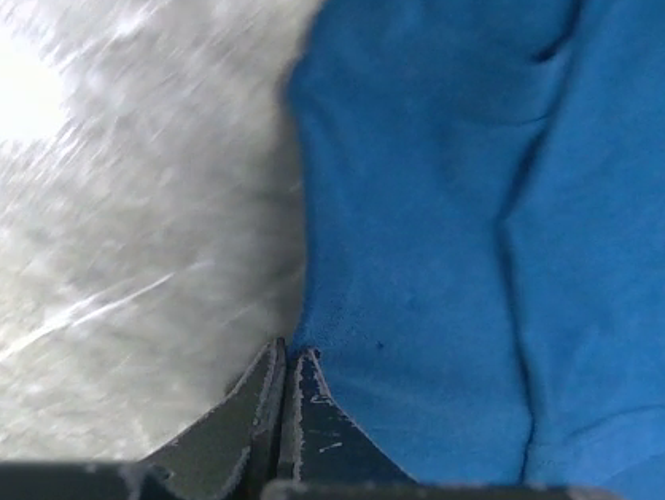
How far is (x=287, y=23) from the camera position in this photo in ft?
0.579

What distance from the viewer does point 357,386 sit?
0.775 feet

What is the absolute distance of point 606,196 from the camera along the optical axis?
0.757 ft

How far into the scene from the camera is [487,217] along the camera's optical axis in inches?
8.75

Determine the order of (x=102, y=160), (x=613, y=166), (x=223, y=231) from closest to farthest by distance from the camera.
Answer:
1. (x=102, y=160)
2. (x=223, y=231)
3. (x=613, y=166)

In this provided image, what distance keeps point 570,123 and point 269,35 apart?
0.341 feet

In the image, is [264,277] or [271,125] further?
[264,277]

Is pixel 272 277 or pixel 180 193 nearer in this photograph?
pixel 180 193

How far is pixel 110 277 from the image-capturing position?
196 millimetres

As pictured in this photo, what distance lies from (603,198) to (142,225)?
163mm

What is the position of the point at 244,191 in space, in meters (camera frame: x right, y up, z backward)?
(-0.028, 0.018, -0.196)

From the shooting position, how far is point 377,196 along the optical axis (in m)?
0.209

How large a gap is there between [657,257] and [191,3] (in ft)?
0.652

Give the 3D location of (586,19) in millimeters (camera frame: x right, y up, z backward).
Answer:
(77, 70, -195)

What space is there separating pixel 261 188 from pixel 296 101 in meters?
0.030

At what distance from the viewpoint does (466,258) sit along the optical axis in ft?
0.749

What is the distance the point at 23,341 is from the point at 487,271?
0.164 m

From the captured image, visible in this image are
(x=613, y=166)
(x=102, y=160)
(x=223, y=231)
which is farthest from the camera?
(x=613, y=166)

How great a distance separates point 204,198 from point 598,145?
13.6 centimetres

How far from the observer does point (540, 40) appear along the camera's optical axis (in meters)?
0.197

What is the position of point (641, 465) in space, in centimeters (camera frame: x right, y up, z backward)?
(15.6, -10.9, -31.1)

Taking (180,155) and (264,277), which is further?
(264,277)

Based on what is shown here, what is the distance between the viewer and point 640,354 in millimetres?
269
